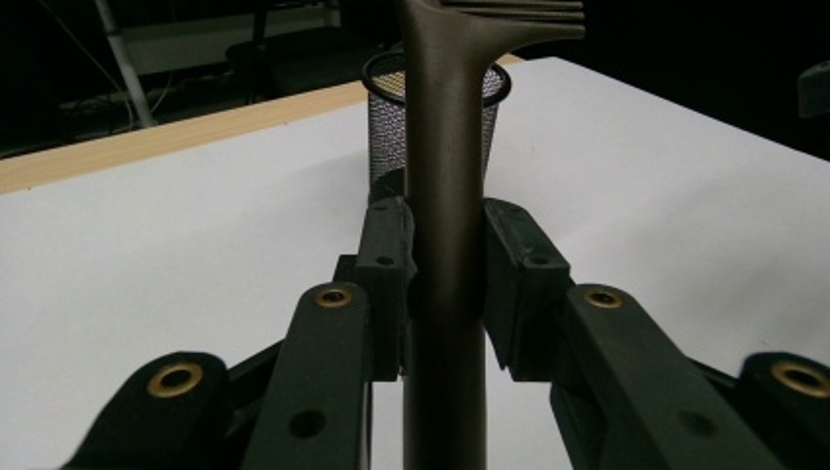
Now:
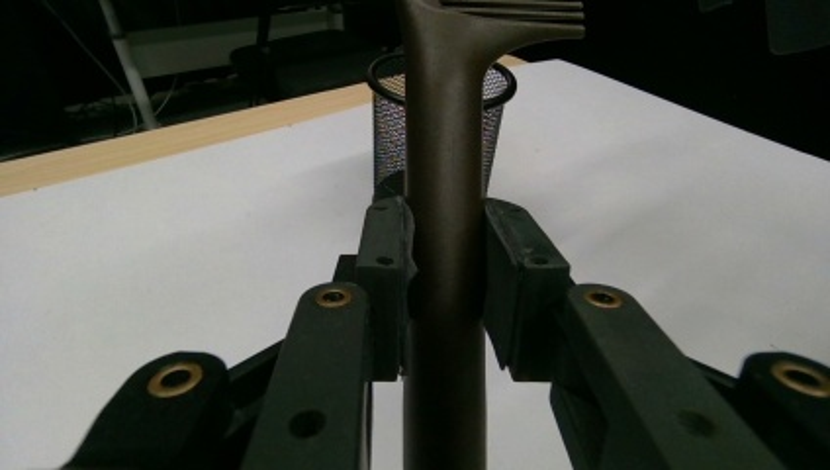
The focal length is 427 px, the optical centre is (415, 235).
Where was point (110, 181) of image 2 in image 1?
[105, 180]
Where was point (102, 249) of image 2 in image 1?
[97, 249]
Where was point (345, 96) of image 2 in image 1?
[340, 94]
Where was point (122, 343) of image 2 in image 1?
[117, 343]
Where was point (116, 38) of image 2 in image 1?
[111, 34]
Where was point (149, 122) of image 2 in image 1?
[145, 120]
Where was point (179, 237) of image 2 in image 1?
[174, 237]
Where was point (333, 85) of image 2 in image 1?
[330, 82]
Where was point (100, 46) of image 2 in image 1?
[95, 42]
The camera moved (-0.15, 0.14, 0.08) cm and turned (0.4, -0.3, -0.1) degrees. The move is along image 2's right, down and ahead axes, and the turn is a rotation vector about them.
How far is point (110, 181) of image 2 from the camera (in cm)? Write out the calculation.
Match in image 1: (105, 180)
Lens distortion: small
Without the rotation = (105, 180) rotated by (-0.4, 0.3, 0.1) degrees = (109, 183)
Shift in y = 183 - 181 = 2 px, too small to triangulate
Depth by eye ≈ 32.3 cm
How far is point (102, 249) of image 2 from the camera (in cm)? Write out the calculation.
Match in image 1: (97, 249)
Lens distortion: small
Without the rotation = (97, 249) rotated by (-0.4, 0.3, 0.1) degrees = (100, 251)
Shift in x = 100 - 102 = -2 px, too small to triangulate
Depth by eye ≈ 26.8 cm
